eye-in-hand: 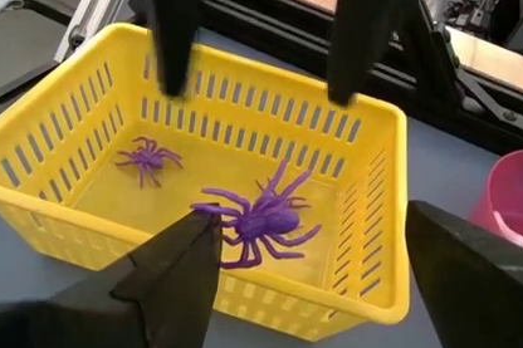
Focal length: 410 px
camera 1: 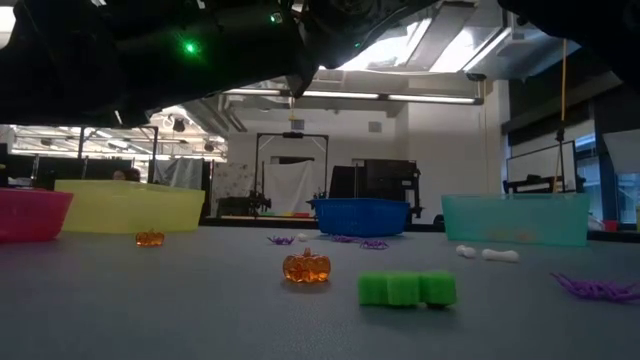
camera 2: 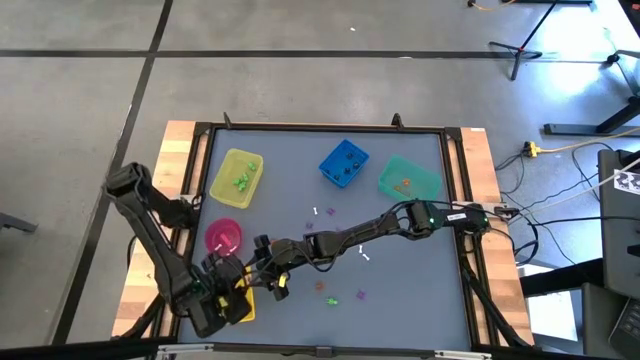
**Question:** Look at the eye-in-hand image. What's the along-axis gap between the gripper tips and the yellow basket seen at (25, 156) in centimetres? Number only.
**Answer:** 5.3

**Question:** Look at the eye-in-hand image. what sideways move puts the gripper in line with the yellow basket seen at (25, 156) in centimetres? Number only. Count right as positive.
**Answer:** -10.9

